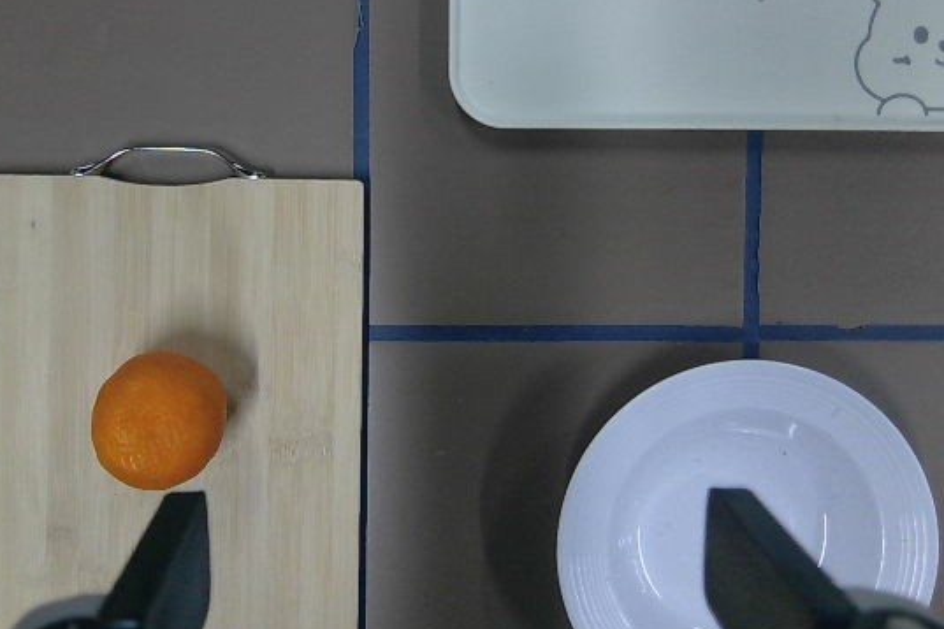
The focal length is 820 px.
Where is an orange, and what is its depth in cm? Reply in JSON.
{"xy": [159, 422], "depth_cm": 42.4}
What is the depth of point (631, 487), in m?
0.489
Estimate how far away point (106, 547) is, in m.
0.496
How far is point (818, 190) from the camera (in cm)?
50.2
